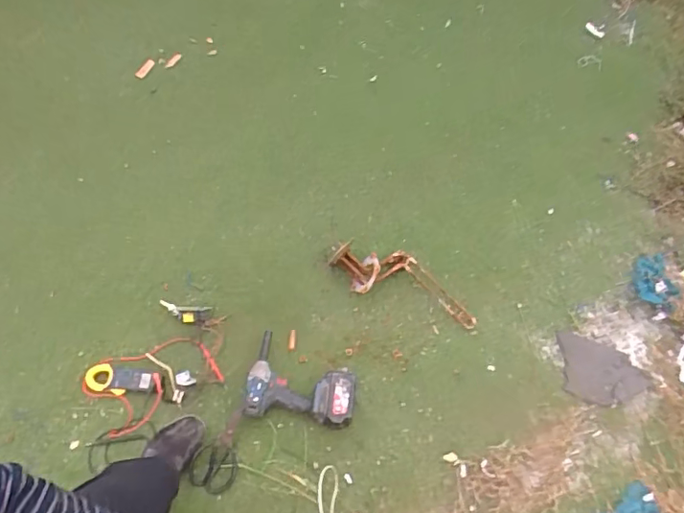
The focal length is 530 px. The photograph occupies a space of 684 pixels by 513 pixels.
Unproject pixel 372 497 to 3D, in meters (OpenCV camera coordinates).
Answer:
(0.070, 0.562, 1.291)

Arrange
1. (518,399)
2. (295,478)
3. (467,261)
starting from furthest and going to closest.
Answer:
(467,261) > (518,399) > (295,478)

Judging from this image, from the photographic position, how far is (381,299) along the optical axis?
1.486 m

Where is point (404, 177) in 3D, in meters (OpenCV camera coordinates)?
(0.194, -0.246, 1.651)

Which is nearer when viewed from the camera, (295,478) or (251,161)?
(295,478)

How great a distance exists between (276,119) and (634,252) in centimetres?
119.0

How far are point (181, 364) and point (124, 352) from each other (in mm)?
156

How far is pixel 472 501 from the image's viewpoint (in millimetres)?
1300

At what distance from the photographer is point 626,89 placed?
1.940 meters

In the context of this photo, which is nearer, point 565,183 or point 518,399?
point 518,399

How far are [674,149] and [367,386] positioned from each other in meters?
1.316

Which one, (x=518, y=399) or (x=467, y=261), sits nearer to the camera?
(x=518, y=399)

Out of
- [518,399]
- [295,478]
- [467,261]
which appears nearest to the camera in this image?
[295,478]

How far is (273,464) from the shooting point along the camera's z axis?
49.93 inches

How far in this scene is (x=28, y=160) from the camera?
184.6cm

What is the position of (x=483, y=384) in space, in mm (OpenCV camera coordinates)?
(360, 326, 1395)

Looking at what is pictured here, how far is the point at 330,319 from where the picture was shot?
1458 millimetres

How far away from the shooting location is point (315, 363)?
4.605 ft

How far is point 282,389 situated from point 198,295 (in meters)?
0.353

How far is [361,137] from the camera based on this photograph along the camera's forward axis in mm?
1742

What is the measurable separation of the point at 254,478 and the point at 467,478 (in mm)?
503

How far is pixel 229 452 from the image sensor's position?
1.287 meters

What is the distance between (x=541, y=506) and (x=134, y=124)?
166.1cm
